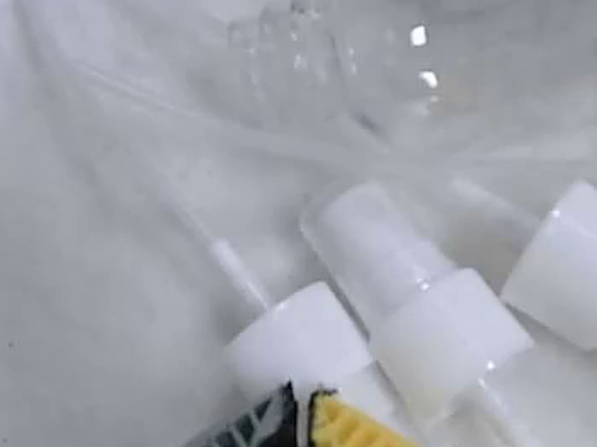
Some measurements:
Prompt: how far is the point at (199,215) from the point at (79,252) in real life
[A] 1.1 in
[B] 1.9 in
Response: A

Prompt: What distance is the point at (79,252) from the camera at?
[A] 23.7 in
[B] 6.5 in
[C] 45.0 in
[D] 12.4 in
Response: B

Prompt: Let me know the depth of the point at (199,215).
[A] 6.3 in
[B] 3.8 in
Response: A

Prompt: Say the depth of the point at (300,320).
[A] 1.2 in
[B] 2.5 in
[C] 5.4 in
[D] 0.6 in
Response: C

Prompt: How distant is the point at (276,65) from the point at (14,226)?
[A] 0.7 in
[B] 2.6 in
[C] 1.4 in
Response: B

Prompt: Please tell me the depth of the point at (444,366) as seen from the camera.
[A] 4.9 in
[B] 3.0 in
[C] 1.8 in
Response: A

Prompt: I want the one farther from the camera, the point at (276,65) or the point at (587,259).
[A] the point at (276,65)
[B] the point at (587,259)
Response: A

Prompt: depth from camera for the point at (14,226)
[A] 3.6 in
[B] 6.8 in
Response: B

